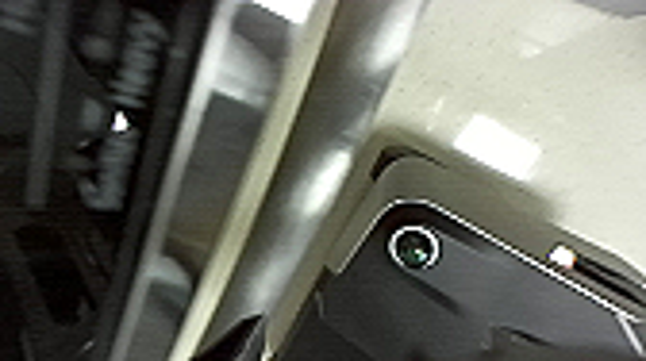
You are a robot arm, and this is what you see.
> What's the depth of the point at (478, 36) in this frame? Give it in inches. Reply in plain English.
Approximately 22.5 inches.
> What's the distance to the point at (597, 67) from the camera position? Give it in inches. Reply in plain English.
Its depth is about 21.3 inches.
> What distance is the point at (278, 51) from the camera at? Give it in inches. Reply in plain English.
About 5.5 inches.
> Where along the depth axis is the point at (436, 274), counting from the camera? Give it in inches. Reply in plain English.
I'd estimate 15.8 inches.
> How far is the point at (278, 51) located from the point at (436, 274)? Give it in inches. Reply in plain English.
Straight line: 13.4 inches.
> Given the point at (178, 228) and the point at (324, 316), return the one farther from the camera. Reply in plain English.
the point at (324, 316)
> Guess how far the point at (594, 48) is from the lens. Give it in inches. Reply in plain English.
The depth is 21.1 inches.
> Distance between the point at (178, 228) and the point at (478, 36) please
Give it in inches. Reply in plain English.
23.0 inches
